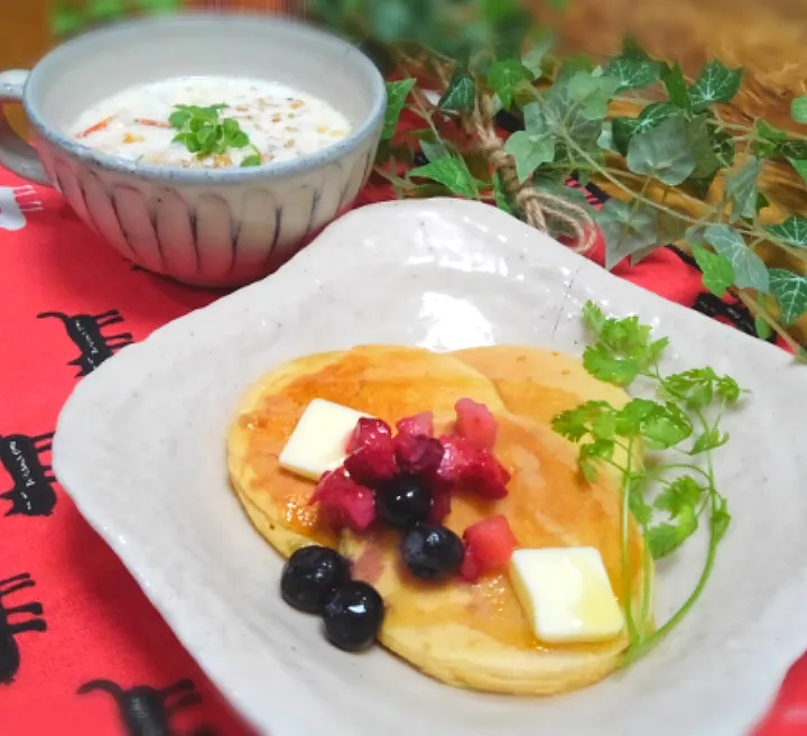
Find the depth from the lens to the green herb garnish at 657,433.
around 35.5 centimeters

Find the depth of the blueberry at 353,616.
around 31.2 centimeters

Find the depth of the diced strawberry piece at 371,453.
around 32.8 centimeters

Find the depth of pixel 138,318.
around 42.9 centimeters

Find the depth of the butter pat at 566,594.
around 31.5 centimeters

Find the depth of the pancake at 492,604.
around 32.1 centimeters

